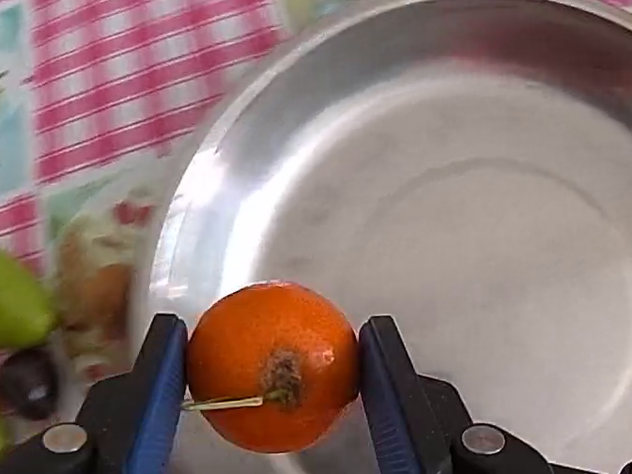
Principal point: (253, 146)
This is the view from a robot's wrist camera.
What is the position of the tangerine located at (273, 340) expressed in the camera frame? Axes: x right, y down, z forward. Answer in mm. -> [1, 31, 106]
